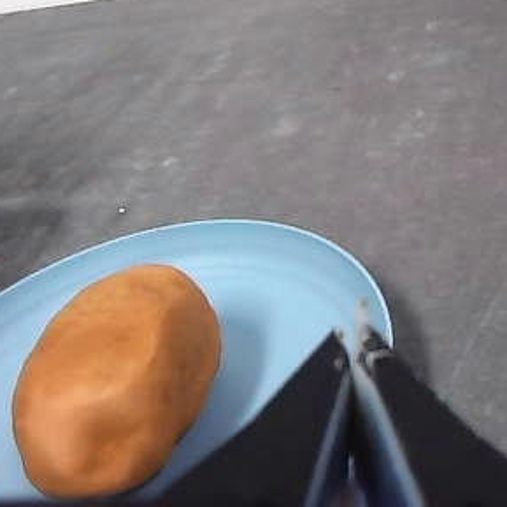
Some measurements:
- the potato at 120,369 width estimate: 57 mm.
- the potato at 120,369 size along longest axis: 84 mm.
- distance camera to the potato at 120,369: 248 mm.
